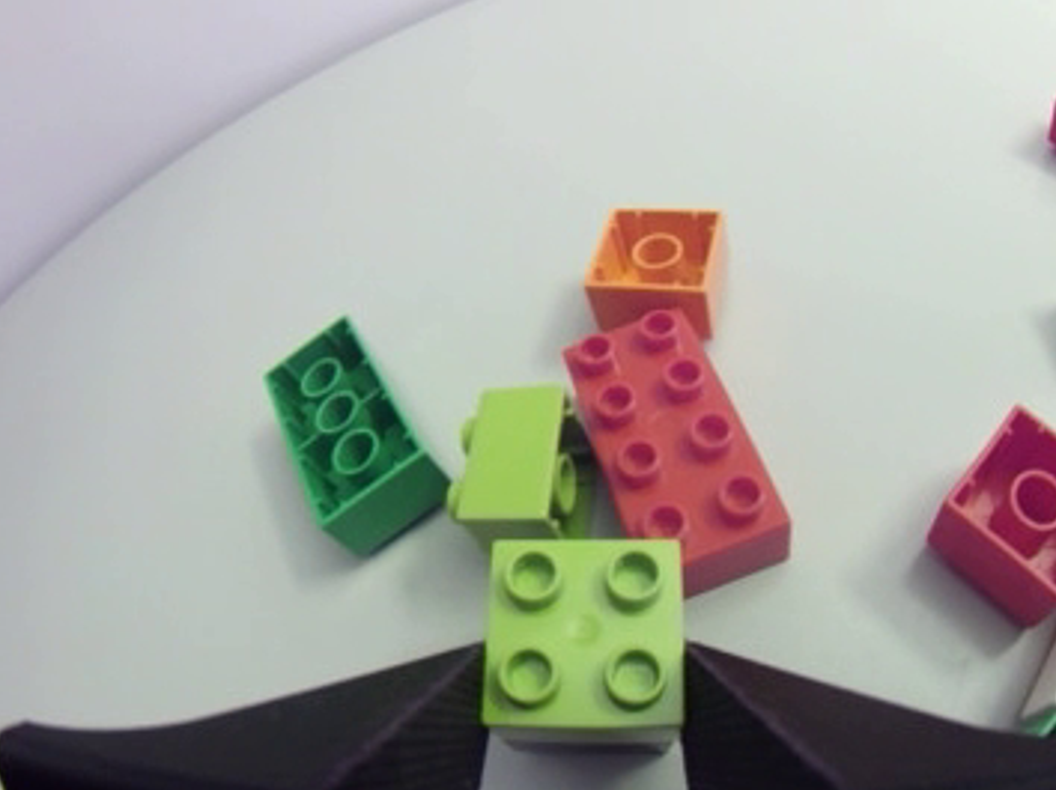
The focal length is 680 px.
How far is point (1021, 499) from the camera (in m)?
0.117
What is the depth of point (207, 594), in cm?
18.0
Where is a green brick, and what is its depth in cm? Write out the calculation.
Pixel: (586, 594)
Opposite edges: (583, 541), (583, 743)
Apparent span = 743 - 541 = 202 px
Physical span ~ 3.4 cm
Depth = focal length * physical span / apparent span = 680 * 3.4 / 202 = 11.4 cm
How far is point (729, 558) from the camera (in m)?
0.132
